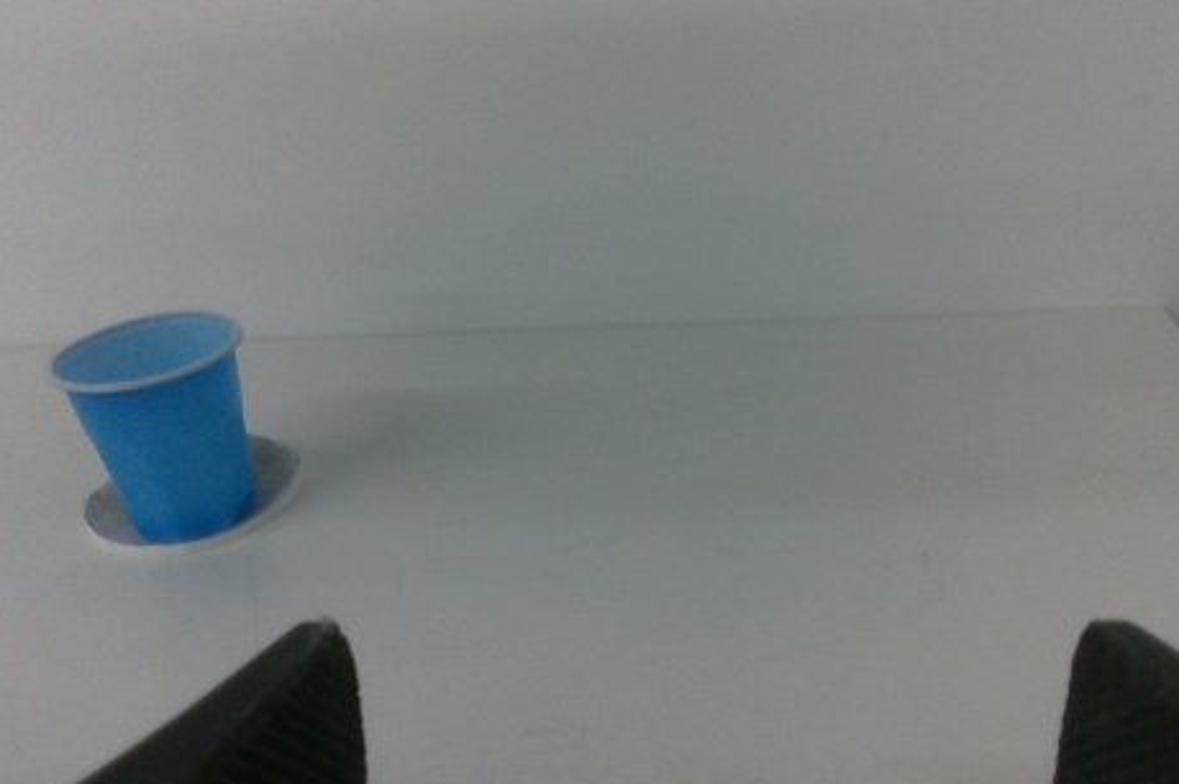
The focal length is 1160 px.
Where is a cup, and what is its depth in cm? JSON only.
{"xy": [147, 398], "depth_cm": 43.9}
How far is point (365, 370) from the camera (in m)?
0.63
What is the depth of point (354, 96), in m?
0.60
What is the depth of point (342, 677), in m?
0.11
